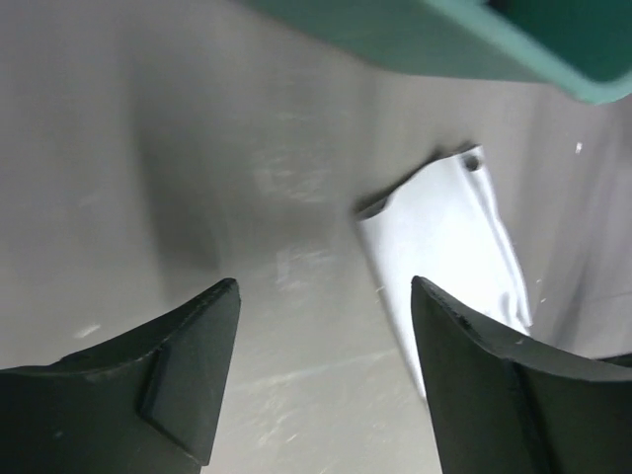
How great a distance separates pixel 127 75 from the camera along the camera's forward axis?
120 millimetres

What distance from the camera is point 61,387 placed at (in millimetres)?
50

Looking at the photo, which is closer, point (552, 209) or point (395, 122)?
point (395, 122)

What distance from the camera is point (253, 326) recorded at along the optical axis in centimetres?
17.0

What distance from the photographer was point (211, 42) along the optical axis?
0.419 ft

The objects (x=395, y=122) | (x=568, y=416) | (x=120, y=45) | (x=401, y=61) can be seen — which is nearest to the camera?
(x=568, y=416)

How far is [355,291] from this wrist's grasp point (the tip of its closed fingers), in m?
0.045

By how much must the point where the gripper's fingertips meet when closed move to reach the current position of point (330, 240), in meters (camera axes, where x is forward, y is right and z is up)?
(0.025, 0.003, 0.018)

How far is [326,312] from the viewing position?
18.6 cm

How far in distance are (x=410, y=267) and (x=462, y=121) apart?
0.076 meters

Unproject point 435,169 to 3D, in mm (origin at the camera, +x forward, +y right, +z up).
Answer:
(188, 56, 33)

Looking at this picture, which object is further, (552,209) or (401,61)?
(552,209)

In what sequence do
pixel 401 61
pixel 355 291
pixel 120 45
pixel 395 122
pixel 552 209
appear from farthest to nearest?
pixel 552 209, pixel 355 291, pixel 395 122, pixel 401 61, pixel 120 45

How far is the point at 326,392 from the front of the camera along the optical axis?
0.204m

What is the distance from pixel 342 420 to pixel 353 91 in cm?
17.4

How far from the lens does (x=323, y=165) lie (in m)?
0.161

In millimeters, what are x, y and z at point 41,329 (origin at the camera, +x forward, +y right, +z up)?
(132, -97, -32)

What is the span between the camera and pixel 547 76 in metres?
0.088

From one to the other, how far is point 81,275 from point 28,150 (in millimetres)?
43

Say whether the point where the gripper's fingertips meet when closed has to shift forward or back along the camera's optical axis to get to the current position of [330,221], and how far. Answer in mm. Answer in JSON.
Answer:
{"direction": "forward", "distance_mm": 22}

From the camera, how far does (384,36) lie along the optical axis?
109 millimetres

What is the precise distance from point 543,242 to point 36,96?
10.64 inches

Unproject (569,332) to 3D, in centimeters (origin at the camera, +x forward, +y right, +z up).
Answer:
(30.5, 19.8, -7.6)

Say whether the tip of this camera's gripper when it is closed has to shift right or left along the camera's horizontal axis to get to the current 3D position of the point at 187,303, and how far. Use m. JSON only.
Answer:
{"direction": "left", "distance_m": 0.041}

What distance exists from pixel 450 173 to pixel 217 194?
4.54 inches

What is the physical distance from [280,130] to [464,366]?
0.104 m

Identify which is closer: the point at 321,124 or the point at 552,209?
the point at 321,124
